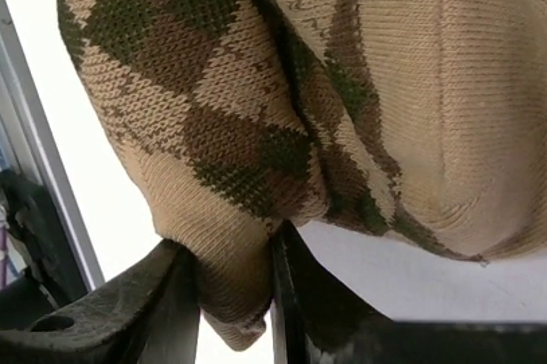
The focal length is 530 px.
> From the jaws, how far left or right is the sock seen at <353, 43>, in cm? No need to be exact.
Just about 2 cm to the right.
